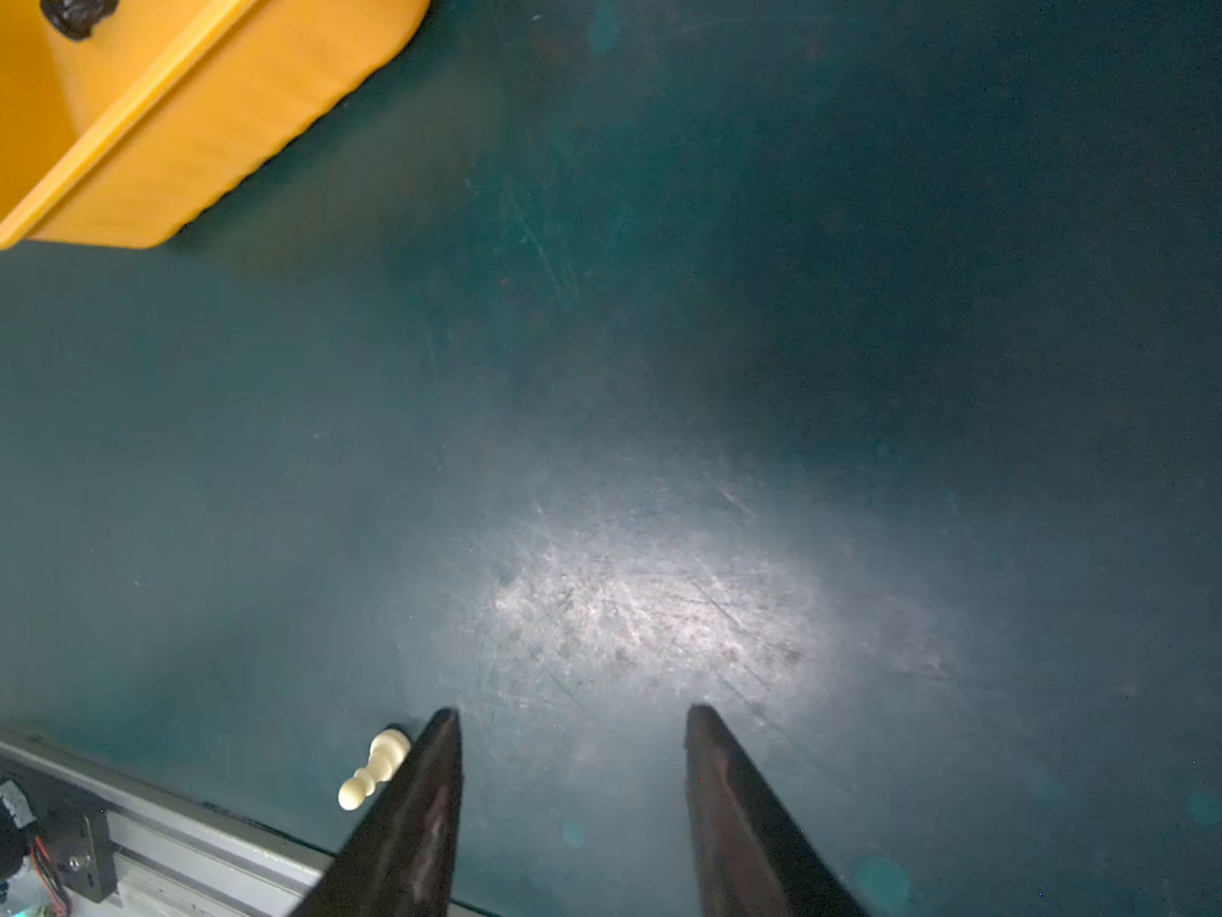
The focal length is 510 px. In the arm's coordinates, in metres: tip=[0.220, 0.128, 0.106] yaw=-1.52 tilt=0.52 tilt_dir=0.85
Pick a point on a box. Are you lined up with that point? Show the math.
Box: at (197, 160)
Going straight down, the gripper lands at: (667, 569)
Offset right in the picture ≈ -0.181 m
Offset up in the picture ≈ 0.145 m
Picture right, in the arm's axes = (cos(yaw), sin(yaw)) = (cos(-1.52), sin(-1.52)) = (0.051, -0.999)
Picture up, in the arm's axes = (-sin(yaw), cos(yaw)) = (0.999, 0.051)
Move = offset right * picture right + offset up * picture up = -0.181 * (0.051, -0.999) + 0.145 * (0.999, 0.051) = (0.136, 0.188) m
New position = tip + move = (0.220, 0.128) + (0.136, 0.188) = (0.356, 0.316) m
Distance to move = sqrt(0.136^2 + 0.188^2) = 0.232 m
Lined up (within 0.02 m)? 0.232 >= 0.02, so no
